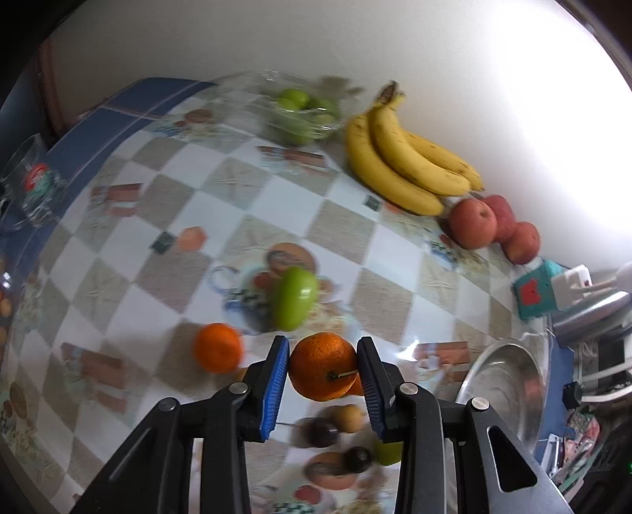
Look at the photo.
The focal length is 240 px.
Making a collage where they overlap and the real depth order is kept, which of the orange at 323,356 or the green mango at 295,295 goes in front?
The orange
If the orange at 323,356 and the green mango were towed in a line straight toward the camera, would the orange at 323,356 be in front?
Yes
